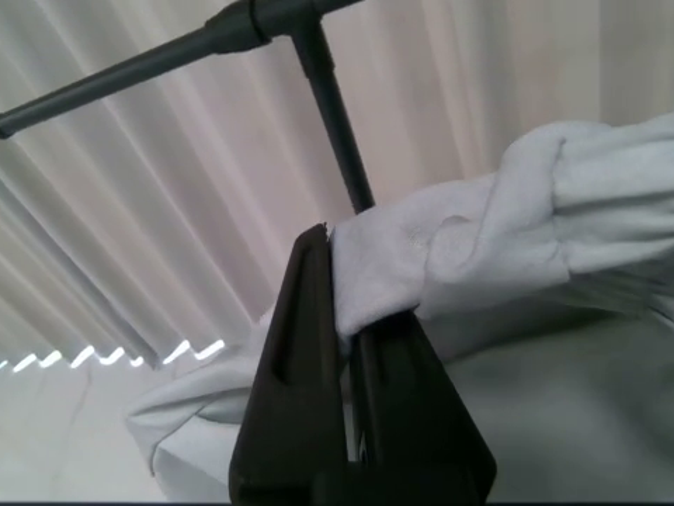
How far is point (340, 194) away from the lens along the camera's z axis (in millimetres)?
1181

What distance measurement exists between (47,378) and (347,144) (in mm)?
1937

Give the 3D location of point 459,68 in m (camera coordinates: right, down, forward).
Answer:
(0.235, -0.360, 0.915)

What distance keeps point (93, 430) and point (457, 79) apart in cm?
156.7

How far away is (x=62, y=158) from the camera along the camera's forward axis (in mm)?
1181

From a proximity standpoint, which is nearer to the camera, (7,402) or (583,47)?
(583,47)

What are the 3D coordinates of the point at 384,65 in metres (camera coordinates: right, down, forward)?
(0.090, -0.379, 0.933)

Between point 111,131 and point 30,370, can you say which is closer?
point 111,131

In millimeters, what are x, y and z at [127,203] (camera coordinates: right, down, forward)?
(-610, -144, 1255)

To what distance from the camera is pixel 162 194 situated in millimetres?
1244

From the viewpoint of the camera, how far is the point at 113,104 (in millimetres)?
1047

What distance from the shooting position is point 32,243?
1.376m

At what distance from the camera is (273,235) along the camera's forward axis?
1302 mm

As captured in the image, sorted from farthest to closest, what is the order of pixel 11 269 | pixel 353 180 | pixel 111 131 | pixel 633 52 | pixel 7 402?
pixel 7 402, pixel 11 269, pixel 111 131, pixel 633 52, pixel 353 180

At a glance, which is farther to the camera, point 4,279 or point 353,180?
point 4,279

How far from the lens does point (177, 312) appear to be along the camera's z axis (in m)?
1.533

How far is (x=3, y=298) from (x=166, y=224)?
0.837m

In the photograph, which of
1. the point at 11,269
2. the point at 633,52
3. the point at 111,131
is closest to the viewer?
the point at 633,52

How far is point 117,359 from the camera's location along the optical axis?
5.706 ft

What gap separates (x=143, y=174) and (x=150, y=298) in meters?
0.494

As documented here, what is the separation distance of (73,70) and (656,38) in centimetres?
117.9

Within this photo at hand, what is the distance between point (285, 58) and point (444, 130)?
37.3 cm

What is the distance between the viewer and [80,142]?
3.734ft
